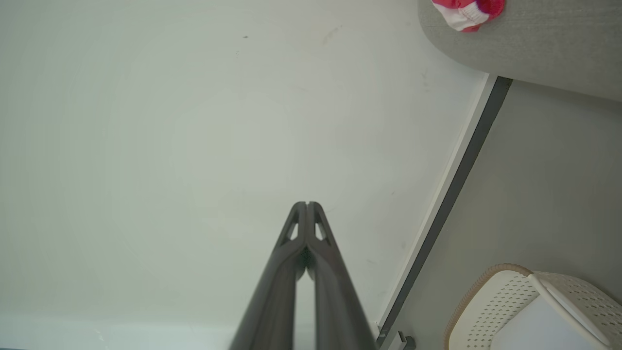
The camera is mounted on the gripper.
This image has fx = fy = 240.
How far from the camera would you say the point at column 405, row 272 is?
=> The range from the camera to the point at column 405, row 272 is 83.6 cm.
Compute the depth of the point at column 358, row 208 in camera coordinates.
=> Looking through the camera, the point at column 358, row 208 is about 68.5 cm away.
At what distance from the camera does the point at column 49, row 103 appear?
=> The depth of the point at column 49, row 103 is 48.4 cm.
